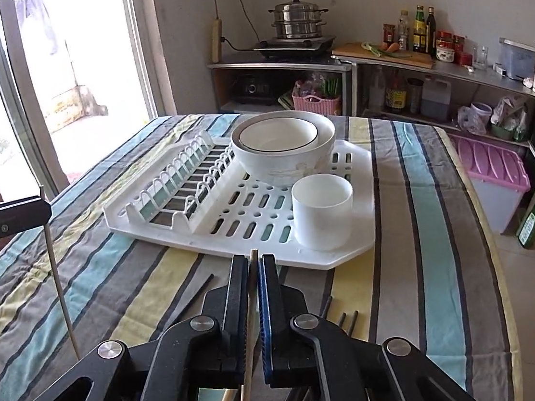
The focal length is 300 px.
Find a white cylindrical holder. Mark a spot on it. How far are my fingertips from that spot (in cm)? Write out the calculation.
Where the fingertips would meet: at (251, 271), depth ≈ 12.9 cm
White cylindrical holder: at (322, 198), depth ≈ 33.5 cm
Ahead = object depth - fingertip depth = 33.5 - 12.9 = 20.6 cm
Right of the fingertips ≈ 8.3 cm
Down from the fingertips ≈ -2.7 cm
Distance = √(ahead² + right² + down²) = √(20.6² + 8.3² + (-2.7)²) = 22.4 cm
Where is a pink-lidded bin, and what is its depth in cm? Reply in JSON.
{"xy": [496, 172], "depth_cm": 99.4}
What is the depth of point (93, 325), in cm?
27.5
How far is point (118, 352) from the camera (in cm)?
6.4
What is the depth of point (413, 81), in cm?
131.1
